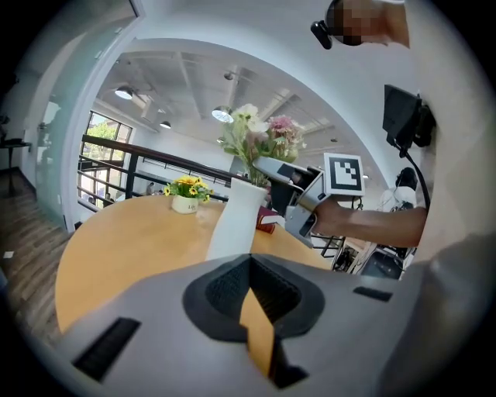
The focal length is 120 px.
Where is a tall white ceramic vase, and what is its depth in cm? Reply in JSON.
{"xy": [231, 221], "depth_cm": 21.5}
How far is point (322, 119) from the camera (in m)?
2.633
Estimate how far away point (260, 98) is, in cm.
297.5
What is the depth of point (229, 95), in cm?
298.5
